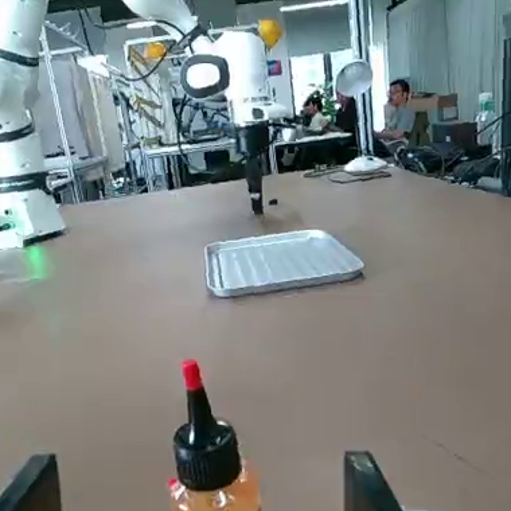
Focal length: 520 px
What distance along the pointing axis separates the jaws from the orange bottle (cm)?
2.1
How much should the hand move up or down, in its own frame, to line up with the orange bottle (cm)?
down: 2.1
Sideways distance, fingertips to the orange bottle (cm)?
right: 0.2
